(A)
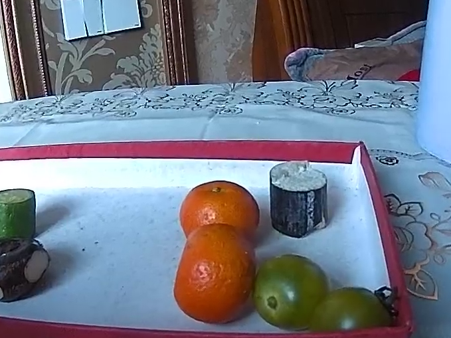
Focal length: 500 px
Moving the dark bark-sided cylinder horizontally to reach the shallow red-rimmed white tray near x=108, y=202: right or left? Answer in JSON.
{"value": "left"}
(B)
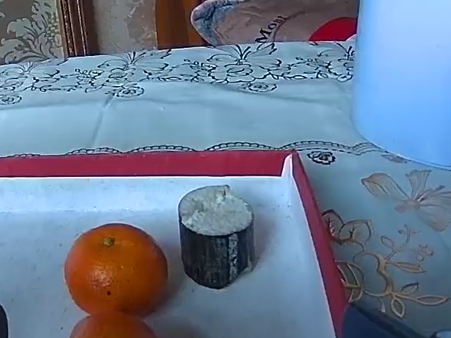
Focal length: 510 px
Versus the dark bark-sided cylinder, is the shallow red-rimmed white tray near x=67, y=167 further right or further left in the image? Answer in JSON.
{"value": "left"}
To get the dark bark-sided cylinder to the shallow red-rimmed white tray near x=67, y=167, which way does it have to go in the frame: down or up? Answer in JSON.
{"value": "up"}
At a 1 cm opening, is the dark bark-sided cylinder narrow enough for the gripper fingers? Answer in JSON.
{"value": false}
